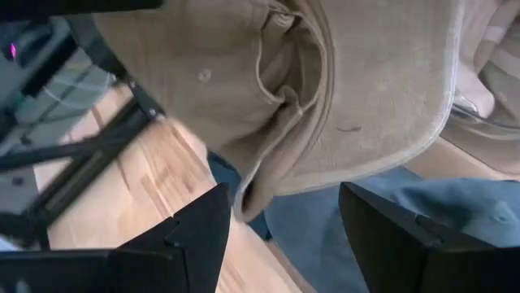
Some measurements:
The sideways and vertical offset from the gripper's axis to the tan hat at (326, 97) is 0.029 metres to the right and 0.026 metres up.
The remaining forward travel before the fingers are even with the tan hat at (326, 97) is 0.074 metres.
